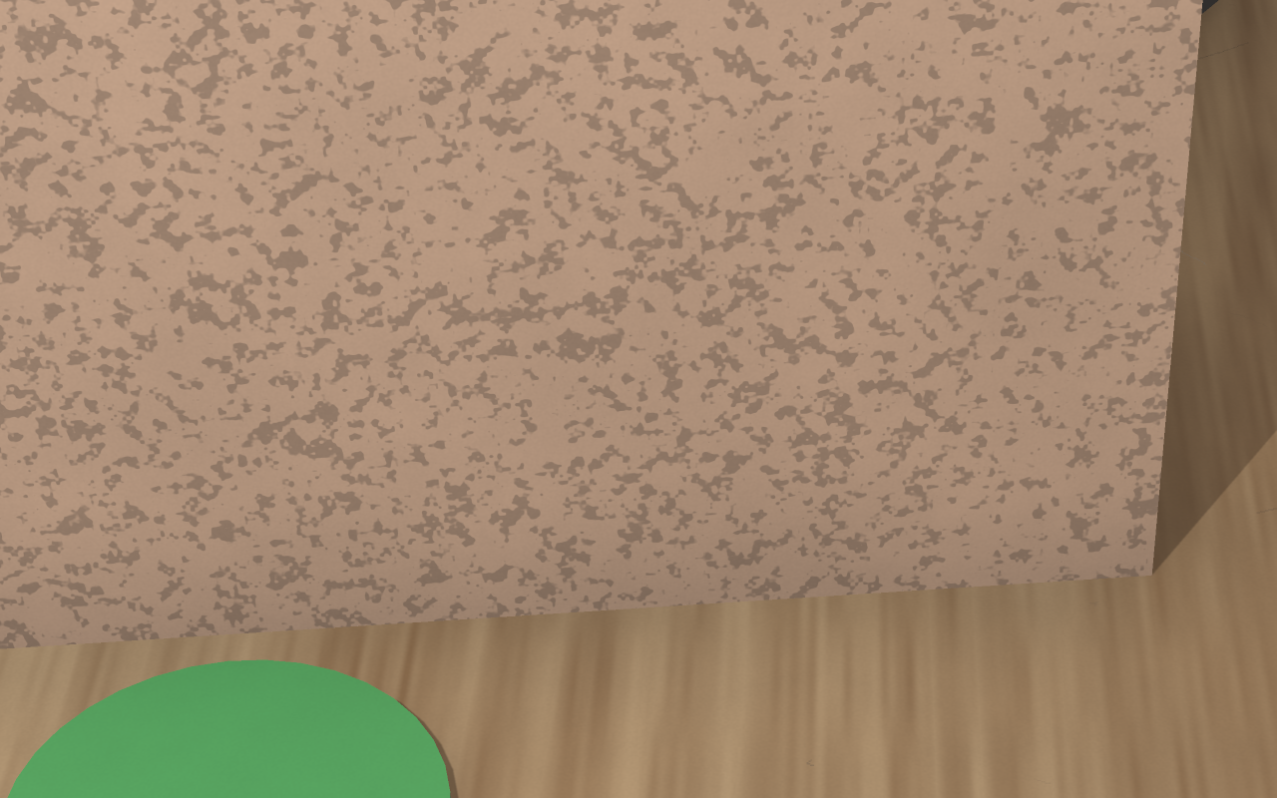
**Compared with the surface at <1211, 3>, is the surface at <1178, 48> closer to the camera?**
Yes.

**Distance between the surface at <151, 779> and the surface at <1211, 3> please
(Unit: centimeters)**
Best guess: 40.2 cm.

**What's the camera's distance to the surface at <975, 289>, in centimeters?**
Approximately 61.3 cm.

**I need the actual distance from the surface at <975, 289> to the surface at <1178, 48>, not the on-screen one. (Unit: centimeters)**
Roughly 6.7 cm in a straight line.

**What depth would a depth sensor at the camera report for the surface at <151, 779>, in centimeters?**
Looks like 61.8 cm.

**please estimate depth for the surface at <810, 333>
(Unit: centimeters)**
The camera is 61.7 cm from the surface at <810, 333>.

